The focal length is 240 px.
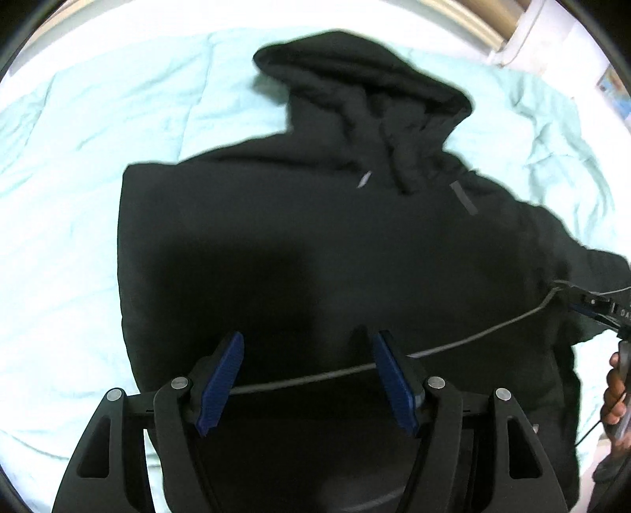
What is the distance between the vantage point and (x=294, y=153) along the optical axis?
0.20m

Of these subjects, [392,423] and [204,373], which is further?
[392,423]

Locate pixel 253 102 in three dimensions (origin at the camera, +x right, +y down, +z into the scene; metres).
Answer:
(-0.071, -0.203, 0.246)

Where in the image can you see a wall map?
(613, 91)

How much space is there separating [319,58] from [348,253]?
25.5 centimetres

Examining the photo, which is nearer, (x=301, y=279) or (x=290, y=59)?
(x=301, y=279)

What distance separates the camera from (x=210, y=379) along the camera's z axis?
7.5 cm

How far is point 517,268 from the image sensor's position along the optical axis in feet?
0.70

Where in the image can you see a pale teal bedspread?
(79, 197)

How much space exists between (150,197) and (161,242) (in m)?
0.04

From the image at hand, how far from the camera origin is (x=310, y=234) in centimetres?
16.4

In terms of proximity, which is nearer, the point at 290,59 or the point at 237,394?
the point at 237,394

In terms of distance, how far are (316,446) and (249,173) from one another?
0.627 feet

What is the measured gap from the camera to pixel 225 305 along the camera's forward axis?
0.446ft

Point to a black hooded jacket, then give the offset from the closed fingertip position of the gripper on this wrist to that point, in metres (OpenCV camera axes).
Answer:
[335,245], offset (0.017, -0.049, 0.037)

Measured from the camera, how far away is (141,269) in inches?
5.05

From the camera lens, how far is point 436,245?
0.19 m

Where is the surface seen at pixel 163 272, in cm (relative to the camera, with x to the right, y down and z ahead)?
(-9.2, 0.4, 13.2)

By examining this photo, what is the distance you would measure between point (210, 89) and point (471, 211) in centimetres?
36.1

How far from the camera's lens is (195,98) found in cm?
22.8
